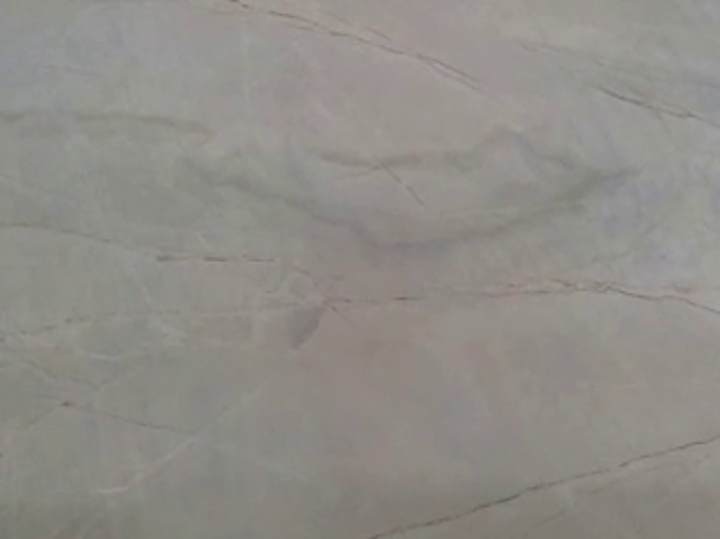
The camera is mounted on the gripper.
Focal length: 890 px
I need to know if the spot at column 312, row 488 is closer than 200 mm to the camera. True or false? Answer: true
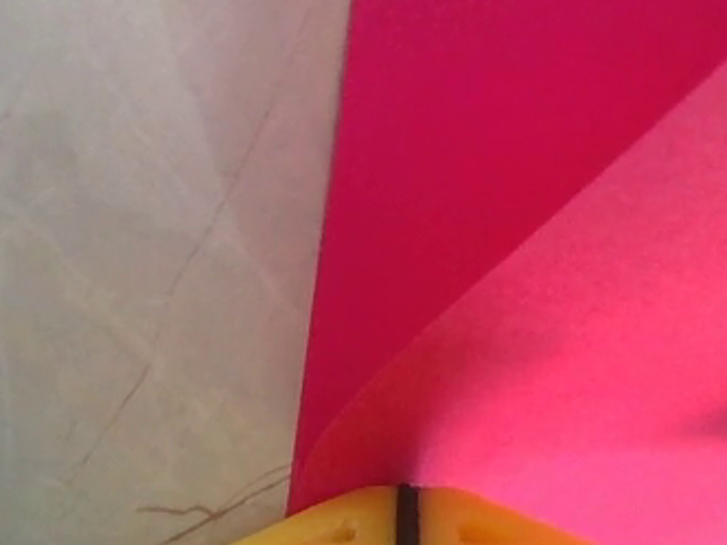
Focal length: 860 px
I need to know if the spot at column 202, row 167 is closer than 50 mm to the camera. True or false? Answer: false
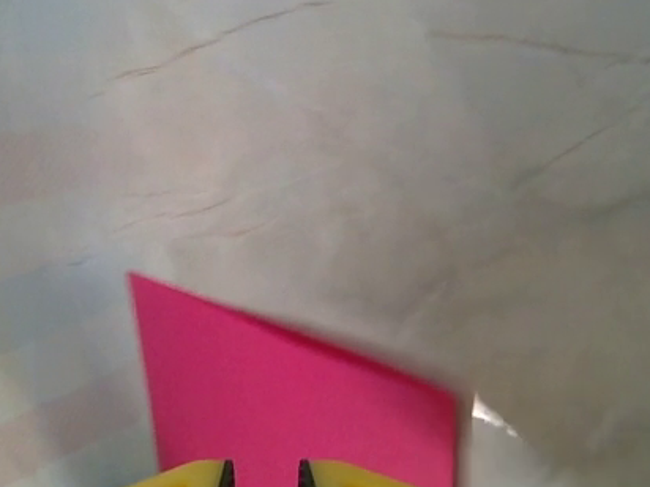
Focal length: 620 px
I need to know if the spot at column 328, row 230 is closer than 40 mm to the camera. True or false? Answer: false
